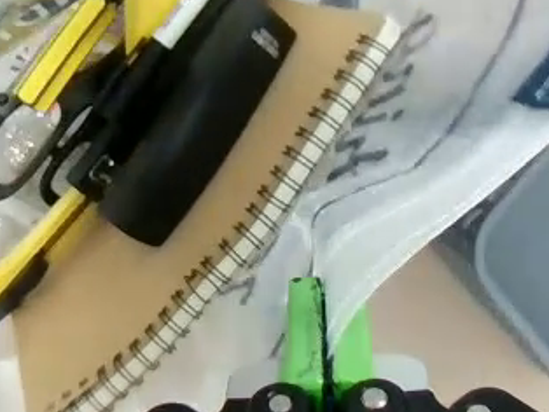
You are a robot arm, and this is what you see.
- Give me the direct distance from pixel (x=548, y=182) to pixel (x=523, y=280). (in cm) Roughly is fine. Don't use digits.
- Seven centimetres
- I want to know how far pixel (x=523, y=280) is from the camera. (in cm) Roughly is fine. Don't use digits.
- Forty-two centimetres
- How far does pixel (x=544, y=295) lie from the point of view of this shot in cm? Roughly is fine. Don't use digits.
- Forty-three centimetres
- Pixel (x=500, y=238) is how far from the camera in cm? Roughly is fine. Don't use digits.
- Forty-one centimetres
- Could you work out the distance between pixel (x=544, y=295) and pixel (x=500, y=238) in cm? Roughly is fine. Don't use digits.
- Six centimetres
